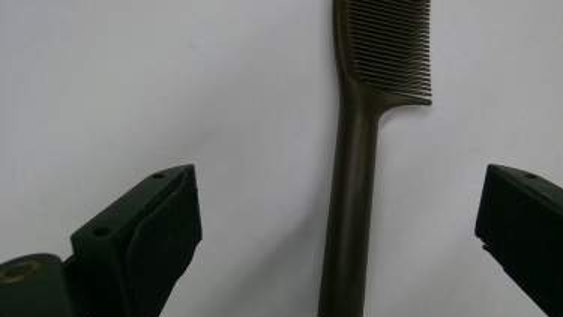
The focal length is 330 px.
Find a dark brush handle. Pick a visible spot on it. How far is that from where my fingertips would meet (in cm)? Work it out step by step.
Where the fingertips would meet: pixel (347, 186), depth ≈ 11.2 cm
Dark brush handle: pixel (341, 302), depth ≈ 13.1 cm
Forward = object depth − fingertip depth = 13.1 − 11.2 = 1.9 cm
Right of the fingertips ≈ -0.1 cm
Down from the fingertips ≈ 4.7 cm
Total distance = √(forward² + right² + down²) = √(1.9² + (-0.1)² + 4.7²) = 5.1 cm
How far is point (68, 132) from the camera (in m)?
0.150
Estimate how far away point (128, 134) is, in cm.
15.2
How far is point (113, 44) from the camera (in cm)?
15.7
